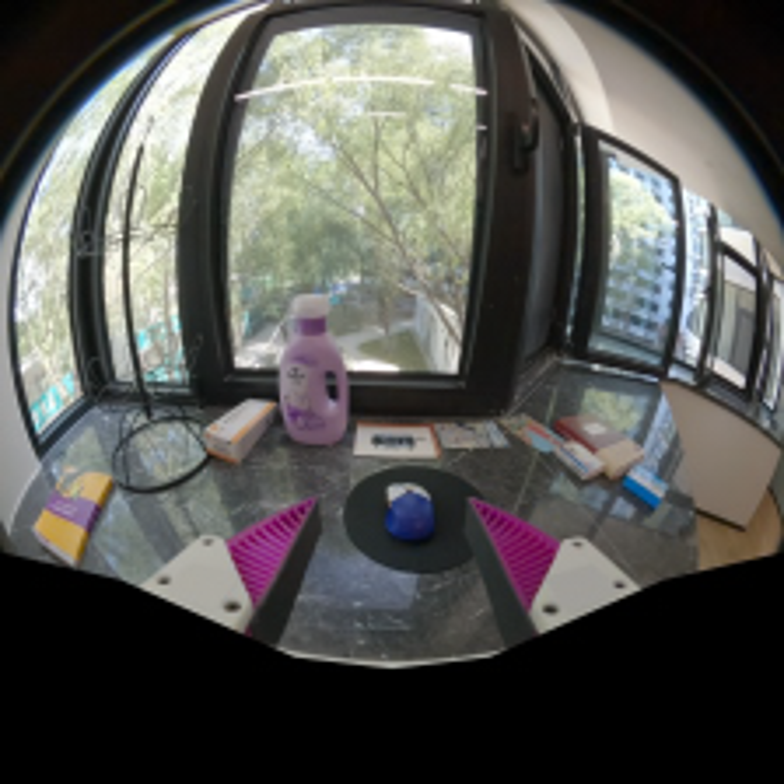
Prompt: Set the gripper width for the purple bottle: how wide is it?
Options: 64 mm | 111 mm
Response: 111 mm

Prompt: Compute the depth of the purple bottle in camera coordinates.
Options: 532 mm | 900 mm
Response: 532 mm

